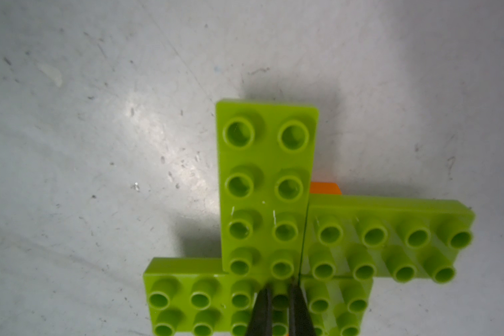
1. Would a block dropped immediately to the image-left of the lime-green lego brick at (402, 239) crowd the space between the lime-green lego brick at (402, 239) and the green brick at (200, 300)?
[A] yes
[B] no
A
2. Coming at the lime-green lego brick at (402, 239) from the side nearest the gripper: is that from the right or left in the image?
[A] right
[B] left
B
